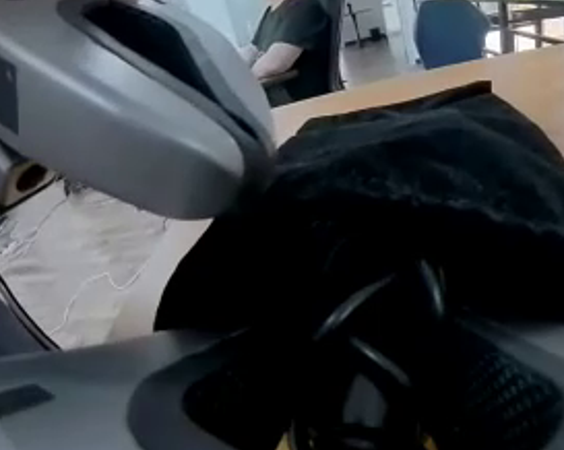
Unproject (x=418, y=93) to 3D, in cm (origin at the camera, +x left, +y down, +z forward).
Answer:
(-17.6, -17.2, 36.0)

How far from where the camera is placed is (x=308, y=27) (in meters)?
1.046

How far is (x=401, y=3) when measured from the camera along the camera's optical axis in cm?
267.7

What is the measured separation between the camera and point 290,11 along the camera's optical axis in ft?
3.478

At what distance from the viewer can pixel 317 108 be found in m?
0.446

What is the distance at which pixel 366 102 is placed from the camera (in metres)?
0.395

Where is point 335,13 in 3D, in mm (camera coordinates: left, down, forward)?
(-168, -819, 1029)

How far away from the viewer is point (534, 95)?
25.2 centimetres

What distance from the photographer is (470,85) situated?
280 mm

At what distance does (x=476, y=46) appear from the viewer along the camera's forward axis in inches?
48.65

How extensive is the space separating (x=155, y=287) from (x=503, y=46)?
206.5cm
